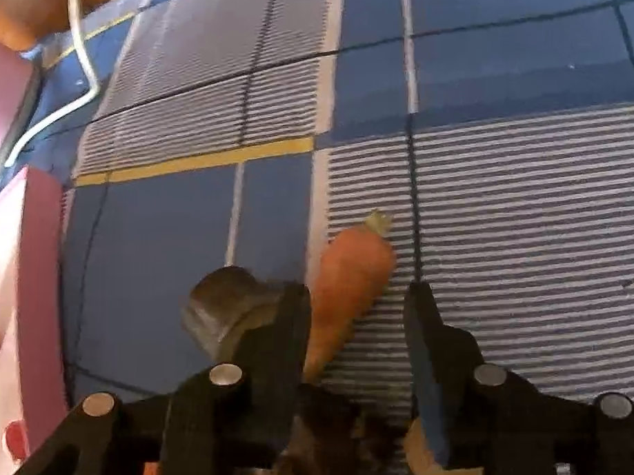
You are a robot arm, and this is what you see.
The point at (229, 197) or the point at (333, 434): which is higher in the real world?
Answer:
Of the point at (229, 197) and the point at (333, 434), the point at (333, 434) is higher.
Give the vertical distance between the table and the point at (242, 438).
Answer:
Measured up from the table, the point at (242, 438) is at 6.7 centimetres.
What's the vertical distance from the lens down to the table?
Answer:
The camera is 13.0 centimetres above the table.
